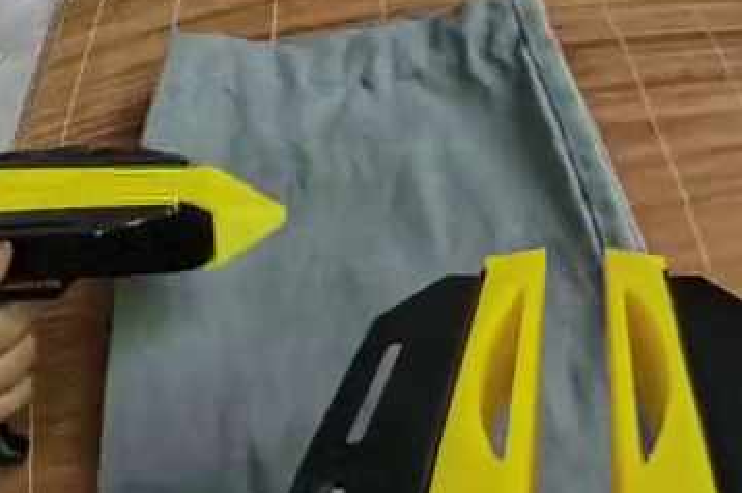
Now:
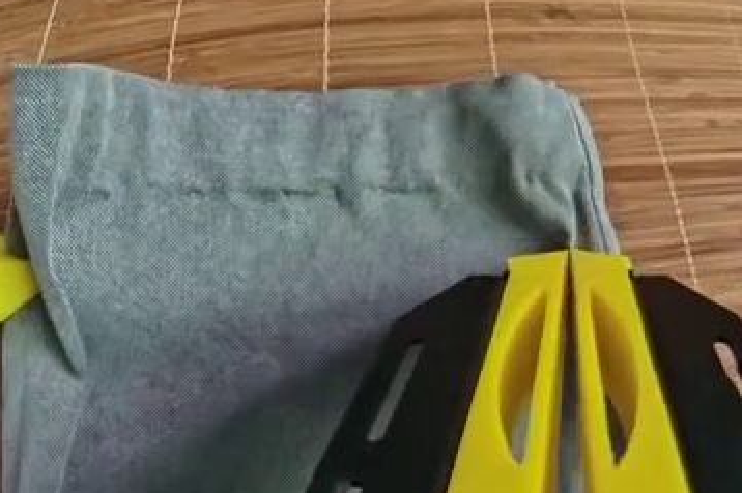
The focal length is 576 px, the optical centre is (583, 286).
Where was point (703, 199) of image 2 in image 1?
[651, 57]
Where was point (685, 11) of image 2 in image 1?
out of view
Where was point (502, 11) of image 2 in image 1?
out of view
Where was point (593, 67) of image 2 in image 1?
out of view
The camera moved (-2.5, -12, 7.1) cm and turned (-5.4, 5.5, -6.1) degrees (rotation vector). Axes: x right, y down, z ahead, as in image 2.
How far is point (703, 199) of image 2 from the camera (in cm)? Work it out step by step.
Match in image 1: (651, 57)
Lens distortion: too large to triangulate
Depth: about 22.9 cm
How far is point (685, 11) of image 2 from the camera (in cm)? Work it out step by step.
Match in image 1: out of view, so can't triangulate
Depth: about 25.3 cm
